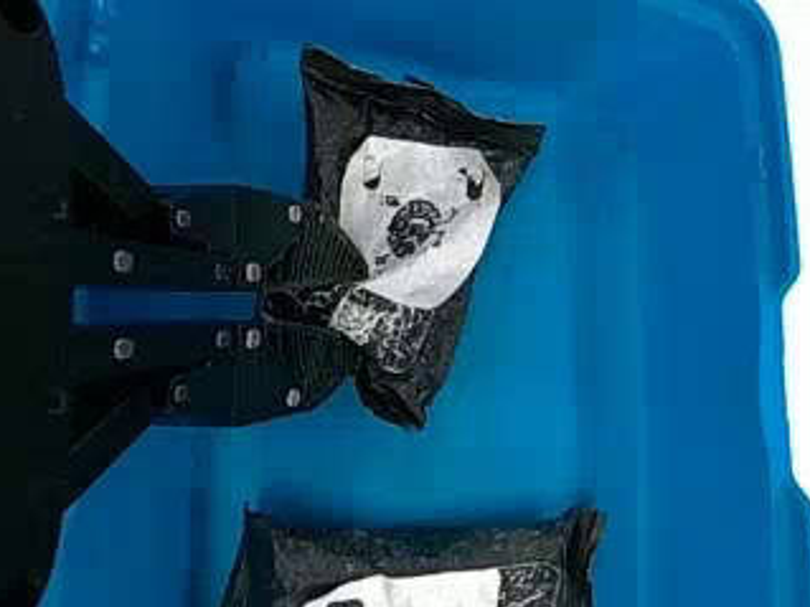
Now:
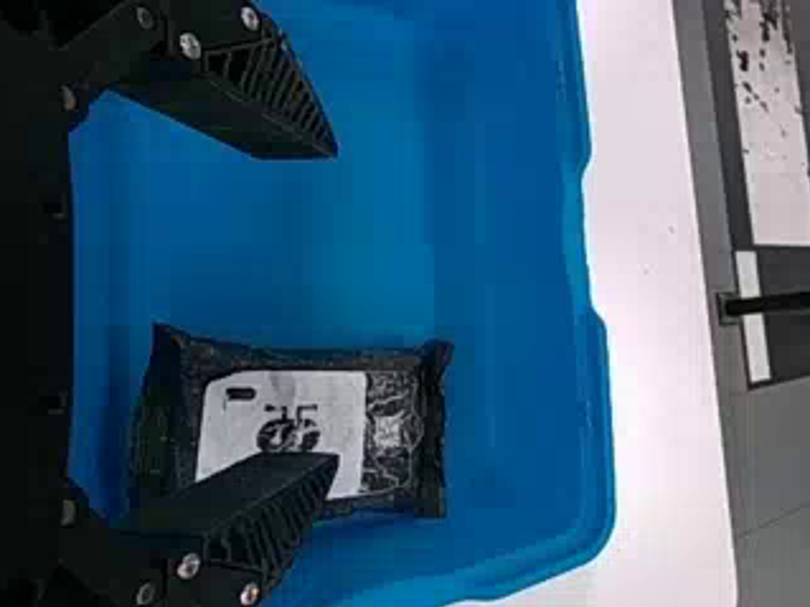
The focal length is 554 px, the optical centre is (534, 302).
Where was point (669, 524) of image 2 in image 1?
out of view
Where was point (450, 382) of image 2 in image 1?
[593, 547]
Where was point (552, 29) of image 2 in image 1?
[749, 105]
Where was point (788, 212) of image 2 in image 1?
out of view
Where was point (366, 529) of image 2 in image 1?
out of view
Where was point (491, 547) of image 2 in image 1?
out of view
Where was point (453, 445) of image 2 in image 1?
out of view
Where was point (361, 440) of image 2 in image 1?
out of view
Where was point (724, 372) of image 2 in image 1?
out of view
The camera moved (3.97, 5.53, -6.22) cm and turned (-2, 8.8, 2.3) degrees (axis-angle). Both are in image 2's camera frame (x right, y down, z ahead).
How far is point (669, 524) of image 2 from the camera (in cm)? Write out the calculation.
Match in image 1: out of view, so can't triangulate
Estimated depth ≈ 40.2 cm
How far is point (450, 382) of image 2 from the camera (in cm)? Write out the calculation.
Match in image 1: (593, 547)
Lens distortion: small
Corrected for the turn = (593, 547) rotated by (2, -8.8, -2.3) degrees = (517, 522)
Shift in y = 522 − 382 = 140 px
Pixels from centre = 522 − 302 = 220 px
Depth = (focal length × move down − pixels from centre × move ahead) ÷ shift = (554 × 5.53 − 220 × (-6.22)) ÷ 140 = (3063.62 − (-1368.4)) ÷ 140 = 4432.02 ÷ 140 = 31.7 cm
